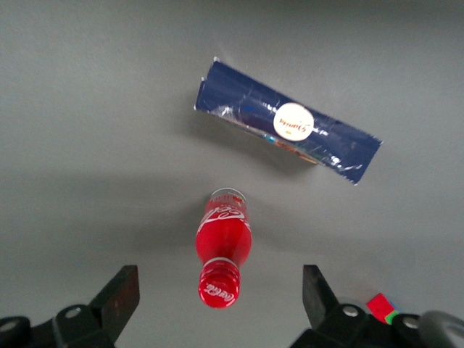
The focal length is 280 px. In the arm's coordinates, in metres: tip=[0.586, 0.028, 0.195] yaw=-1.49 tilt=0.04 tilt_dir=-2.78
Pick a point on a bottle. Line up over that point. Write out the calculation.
Bottle: at (223, 247)
Spot straight below the gripper: (224, 213)
Offset right in the picture ≈ 0.000 m
Offset up in the picture ≈ -0.016 m
Picture right, in the arm's axes = (cos(yaw), sin(yaw)) = (cos(-1.49), sin(-1.49)) = (0.081, -0.997)
Picture up, in the arm's axes = (-sin(yaw), cos(yaw)) = (0.997, 0.081)
Move = offset right × picture right + offset up × picture up = 0.000 × (0.081, -0.997) + (-0.016) × (0.997, 0.081) = (-0.016, -0.001) m
Goal = tip + move = (0.586, 0.028) + (-0.016, -0.001) = (0.570, 0.027) m
Length of the move = √((-0.016)² + (-0.001)²) = 0.016 m
Already lined up (within 0.02 m)? 0.016 < 0.02, so yes
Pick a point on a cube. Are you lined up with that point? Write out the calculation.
Cube: at (382, 304)
Spot straight below the gripper: (224, 213)
Offset right in the picture ≈ 0.205 m
Offset up in the picture ≈ -0.161 m
Picture right, in the arm's axes = (cos(yaw), sin(yaw)) = (cos(-1.49), sin(-1.49)) = (0.081, -0.997)
Picture up, in the arm's axes = (-sin(yaw), cos(yaw)) = (0.997, 0.081)
Move = offset right × picture right + offset up × picture up = 0.205 × (0.081, -0.997) + (-0.161) × (0.997, 0.081) = (-0.144, -0.217) m
Goal = tip + move = (0.586, 0.028) + (-0.144, -0.217) = (0.442, -0.189) m
Length of the move = √((-0.144)² + (-0.217)²) = 0.260 m
Lined up (within 0.02 m)? 0.260 ≥ 0.02, so no
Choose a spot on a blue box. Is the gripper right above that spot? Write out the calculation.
Blue box: at (288, 121)
Spot straight below the gripper: (224, 213)
Offset right in the picture ≈ 0.054 m
Offset up in the picture ≈ 0.082 m
Picture right, in the arm's axes = (cos(yaw), sin(yaw)) = (cos(-1.49), sin(-1.49)) = (0.081, -0.997)
Picture up, in the arm's axes = (-sin(yaw), cos(yaw)) = (0.997, 0.081)
Move = offset right × picture right + offset up × picture up = 0.054 × (0.081, -0.997) + 0.082 × (0.997, 0.081) = (0.086, -0.047) m
Goal = tip + move = (0.586, 0.028) + (0.086, -0.047) = (0.672, -0.019) m
Length of the move = √(0.086² + (-0.047)²) = 0.098 m
Lined up (within 0.02 m)? 0.098 ≥ 0.02, so no
